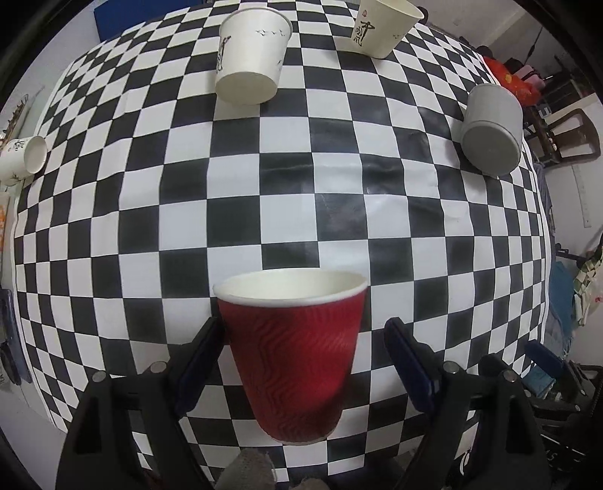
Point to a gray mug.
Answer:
(492,130)

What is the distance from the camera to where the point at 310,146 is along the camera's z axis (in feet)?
0.615

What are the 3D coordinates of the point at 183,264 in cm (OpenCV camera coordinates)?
(-9.6, 0.7, 17.0)

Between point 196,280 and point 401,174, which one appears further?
point 401,174

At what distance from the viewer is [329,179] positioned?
188mm

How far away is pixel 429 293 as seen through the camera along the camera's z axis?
0.197m

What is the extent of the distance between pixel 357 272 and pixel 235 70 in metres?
0.191

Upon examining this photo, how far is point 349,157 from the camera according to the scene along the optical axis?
0.629 ft

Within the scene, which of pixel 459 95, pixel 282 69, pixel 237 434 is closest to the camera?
pixel 237 434

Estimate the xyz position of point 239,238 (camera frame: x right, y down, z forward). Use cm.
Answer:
(-4.9, -1.3, 17.7)

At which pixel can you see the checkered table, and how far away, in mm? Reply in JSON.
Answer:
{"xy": [263, 210], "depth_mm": 180}

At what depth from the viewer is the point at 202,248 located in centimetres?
17.3

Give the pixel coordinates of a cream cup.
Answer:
[384, 26]

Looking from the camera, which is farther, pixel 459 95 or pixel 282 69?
pixel 459 95

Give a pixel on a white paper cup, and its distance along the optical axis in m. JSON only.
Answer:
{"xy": [250, 60], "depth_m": 0.130}

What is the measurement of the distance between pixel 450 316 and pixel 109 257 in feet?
1.119

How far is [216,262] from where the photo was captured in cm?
17.4

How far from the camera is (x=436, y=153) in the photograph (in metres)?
0.206

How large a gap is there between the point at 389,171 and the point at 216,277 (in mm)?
179

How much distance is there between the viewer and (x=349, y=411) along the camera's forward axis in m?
0.182

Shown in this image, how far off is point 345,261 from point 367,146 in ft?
0.362
